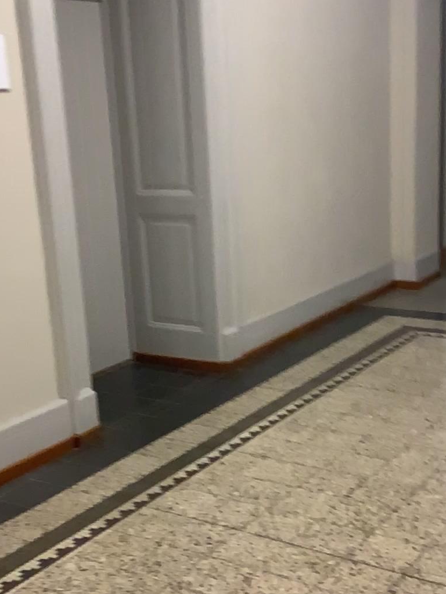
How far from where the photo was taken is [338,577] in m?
2.80

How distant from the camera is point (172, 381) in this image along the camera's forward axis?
4.84 metres

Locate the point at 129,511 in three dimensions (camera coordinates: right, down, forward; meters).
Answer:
(-0.34, 0.78, 3.33)

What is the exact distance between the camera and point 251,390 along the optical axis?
4590 mm

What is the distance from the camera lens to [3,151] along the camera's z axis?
12.1ft

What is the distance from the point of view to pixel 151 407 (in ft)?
14.6

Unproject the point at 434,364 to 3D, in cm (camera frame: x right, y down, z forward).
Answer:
(110, 35, 482)

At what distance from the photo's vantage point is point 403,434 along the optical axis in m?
3.93

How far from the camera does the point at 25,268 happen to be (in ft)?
12.6

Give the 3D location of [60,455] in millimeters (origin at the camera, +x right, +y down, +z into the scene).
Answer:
(-695, 677, 3925)

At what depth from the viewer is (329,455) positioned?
374cm

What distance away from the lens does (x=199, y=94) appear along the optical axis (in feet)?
15.6
